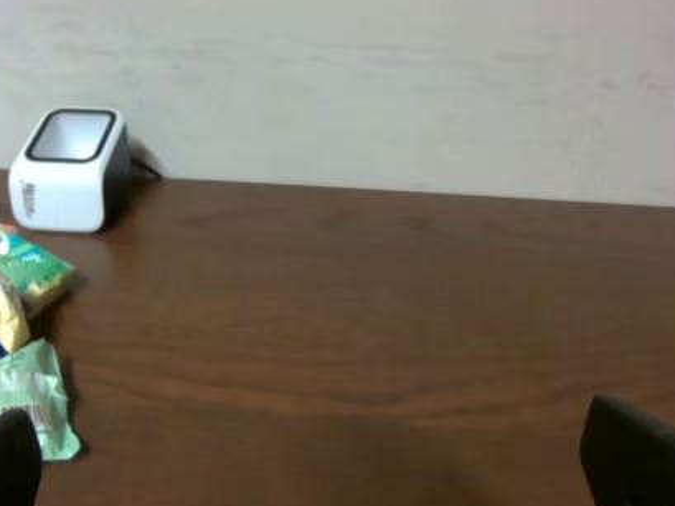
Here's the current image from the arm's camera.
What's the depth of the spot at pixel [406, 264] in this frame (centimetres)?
48.1
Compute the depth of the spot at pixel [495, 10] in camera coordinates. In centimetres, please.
53.4
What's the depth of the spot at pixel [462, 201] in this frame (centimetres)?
60.6
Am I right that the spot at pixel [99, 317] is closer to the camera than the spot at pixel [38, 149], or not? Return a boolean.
True
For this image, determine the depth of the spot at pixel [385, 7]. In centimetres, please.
53.1
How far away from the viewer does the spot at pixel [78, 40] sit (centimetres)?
54.2
